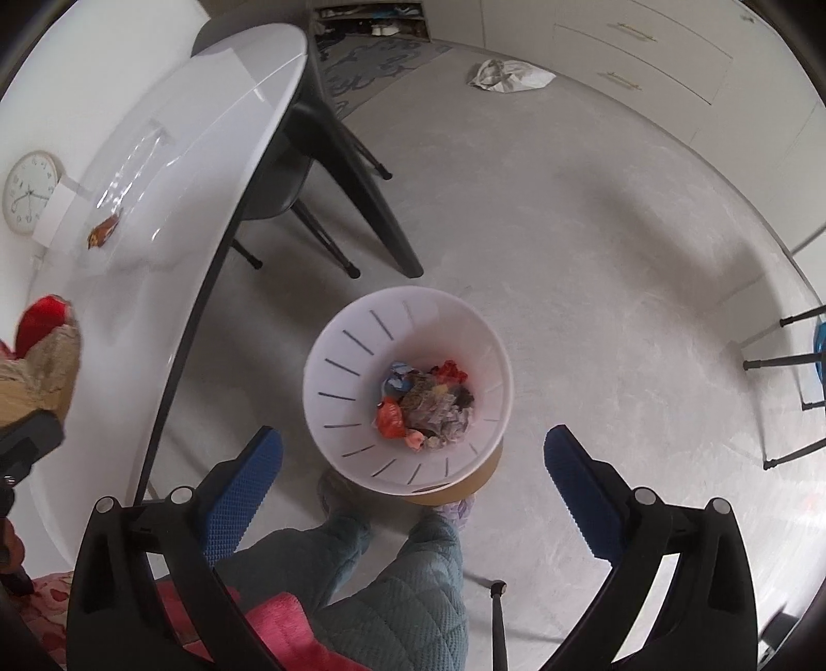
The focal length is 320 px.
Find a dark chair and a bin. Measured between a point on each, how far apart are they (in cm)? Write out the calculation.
Dark chair: at (289, 176), depth ≈ 61.5 cm
Bin: at (336, 382), depth ≈ 44.9 cm
Gap in the image plane ≈ 46.4 cm
Depth gap = 61.5 - 44.9 = 16.6 cm
Total distance = √(gap in the image plane² + depth gap²) = √(46.4² + 16.6²) = 49.3 cm
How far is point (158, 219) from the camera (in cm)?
21.7
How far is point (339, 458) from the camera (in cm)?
36.7
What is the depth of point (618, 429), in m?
0.75
